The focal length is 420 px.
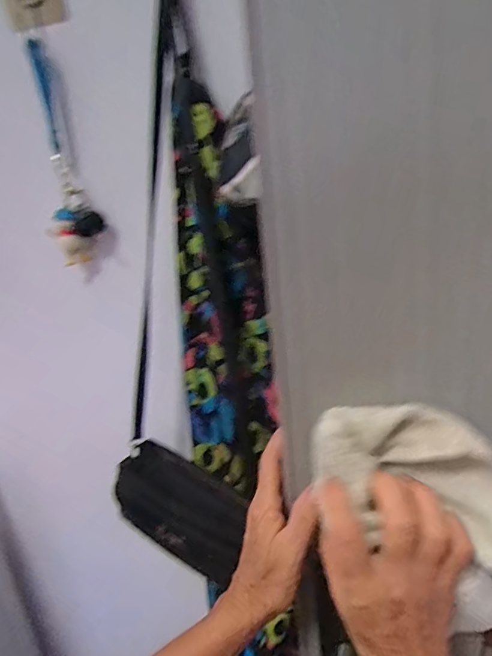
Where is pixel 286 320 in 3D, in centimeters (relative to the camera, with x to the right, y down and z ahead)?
(2.9, -0.5, 29.9)

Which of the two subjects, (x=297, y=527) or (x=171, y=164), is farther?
(x=171, y=164)

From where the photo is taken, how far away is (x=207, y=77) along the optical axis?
0.41 meters

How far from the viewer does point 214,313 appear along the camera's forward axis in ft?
1.40

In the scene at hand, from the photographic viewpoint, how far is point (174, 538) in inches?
17.40

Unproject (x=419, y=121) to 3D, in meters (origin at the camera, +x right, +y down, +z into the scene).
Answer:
(0.101, -0.121, 0.248)

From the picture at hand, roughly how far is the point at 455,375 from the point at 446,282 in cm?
6.3

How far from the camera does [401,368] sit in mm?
295

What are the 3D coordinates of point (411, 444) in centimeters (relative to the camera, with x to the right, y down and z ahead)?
(11.3, 7.9, 28.8)

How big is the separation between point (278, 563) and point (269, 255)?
0.720 feet

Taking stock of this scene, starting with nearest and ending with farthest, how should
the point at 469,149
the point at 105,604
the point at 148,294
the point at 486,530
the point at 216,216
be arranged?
the point at 469,149, the point at 486,530, the point at 216,216, the point at 148,294, the point at 105,604

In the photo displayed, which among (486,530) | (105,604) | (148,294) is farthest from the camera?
(105,604)

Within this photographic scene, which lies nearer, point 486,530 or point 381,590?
point 381,590

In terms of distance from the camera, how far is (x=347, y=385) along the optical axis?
306 millimetres

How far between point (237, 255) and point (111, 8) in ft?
1.02

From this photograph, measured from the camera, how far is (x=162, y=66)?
38.4 cm

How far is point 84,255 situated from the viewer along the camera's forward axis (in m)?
0.49

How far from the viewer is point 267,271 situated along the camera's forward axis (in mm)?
292

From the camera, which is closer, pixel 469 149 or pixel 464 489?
pixel 469 149

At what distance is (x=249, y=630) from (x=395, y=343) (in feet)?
0.75

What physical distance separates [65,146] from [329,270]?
336 millimetres

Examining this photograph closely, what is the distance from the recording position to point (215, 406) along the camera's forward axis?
0.45 meters

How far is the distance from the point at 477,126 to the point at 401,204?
5.7 cm
